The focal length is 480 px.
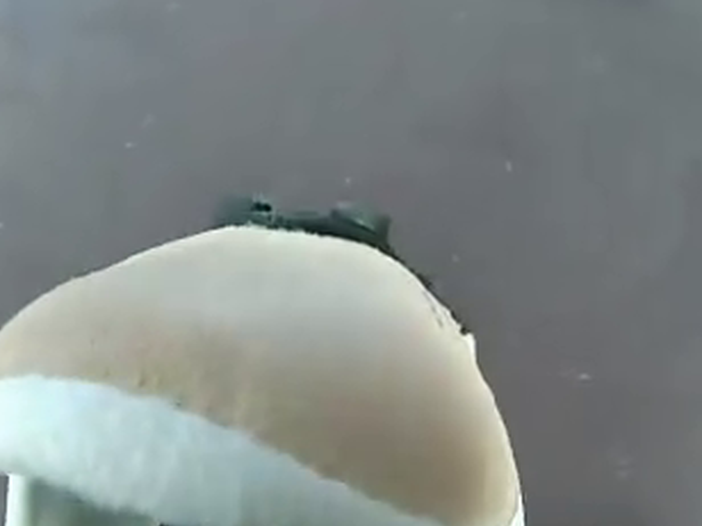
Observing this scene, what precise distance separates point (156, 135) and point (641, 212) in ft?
0.562

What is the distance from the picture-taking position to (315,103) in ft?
0.504

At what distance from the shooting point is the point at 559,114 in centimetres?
15.3

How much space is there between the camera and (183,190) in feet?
0.490

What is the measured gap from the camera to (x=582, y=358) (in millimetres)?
140

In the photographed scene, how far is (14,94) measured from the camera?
0.517 ft

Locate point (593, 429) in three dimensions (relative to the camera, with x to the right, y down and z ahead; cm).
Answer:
(8.0, 5.3, 13.6)

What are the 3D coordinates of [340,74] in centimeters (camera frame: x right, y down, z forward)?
(-0.3, -6.4, 15.5)

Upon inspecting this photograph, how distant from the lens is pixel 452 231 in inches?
5.77

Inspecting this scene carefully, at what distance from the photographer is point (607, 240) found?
0.146 m

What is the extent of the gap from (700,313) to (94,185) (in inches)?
8.74

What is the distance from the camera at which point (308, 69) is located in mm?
156

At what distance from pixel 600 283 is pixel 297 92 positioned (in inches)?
4.67

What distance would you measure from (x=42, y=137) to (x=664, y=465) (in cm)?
26.0

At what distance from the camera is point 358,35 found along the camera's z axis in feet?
0.518

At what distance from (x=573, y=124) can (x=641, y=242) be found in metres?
0.047

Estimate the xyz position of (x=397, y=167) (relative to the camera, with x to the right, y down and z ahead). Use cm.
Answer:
(1.5, -3.0, 15.0)
